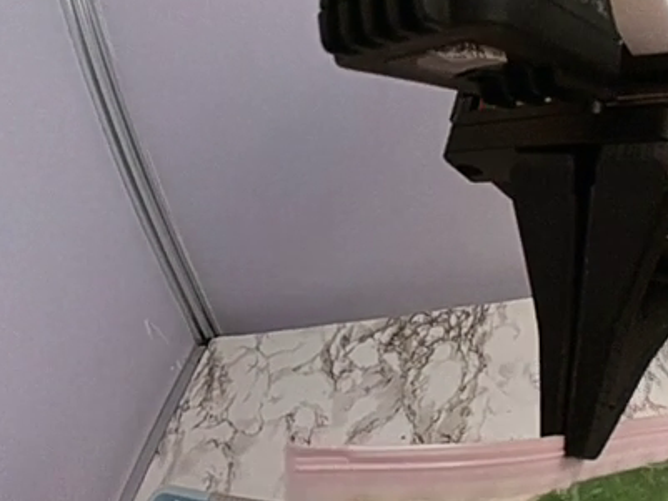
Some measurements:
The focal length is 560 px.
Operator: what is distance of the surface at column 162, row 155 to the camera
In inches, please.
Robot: 30.7 inches from the camera.
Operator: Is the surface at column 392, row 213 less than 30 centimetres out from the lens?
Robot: no
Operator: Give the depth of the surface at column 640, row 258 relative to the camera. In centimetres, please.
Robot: Estimated at 11.5 centimetres.
